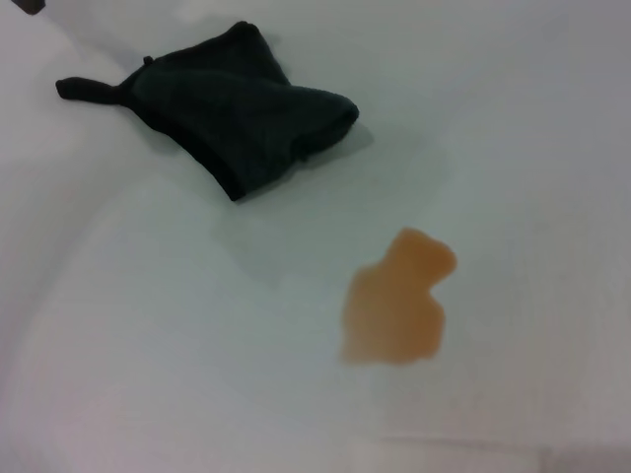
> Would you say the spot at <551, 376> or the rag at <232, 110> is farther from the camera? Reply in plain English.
My answer is the rag at <232, 110>.
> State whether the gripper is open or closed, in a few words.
Can't tell; gripper not clearly visible.
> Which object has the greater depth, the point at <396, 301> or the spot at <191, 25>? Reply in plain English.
That would be the spot at <191, 25>.
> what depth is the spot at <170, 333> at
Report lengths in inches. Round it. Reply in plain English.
11 inches.
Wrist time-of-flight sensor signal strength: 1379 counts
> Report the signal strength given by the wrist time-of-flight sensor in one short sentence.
The sensor's signal strength is 1379 counts.
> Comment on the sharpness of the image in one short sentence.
The image is soft and somewhat blurry, especially toward the bottom.
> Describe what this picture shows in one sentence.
A crumpled dark green or black cloth and a flat-looking orange-brown item lie on a smooth, pale surface.
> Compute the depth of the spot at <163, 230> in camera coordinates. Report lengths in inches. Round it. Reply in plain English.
Maybe 13 inches.
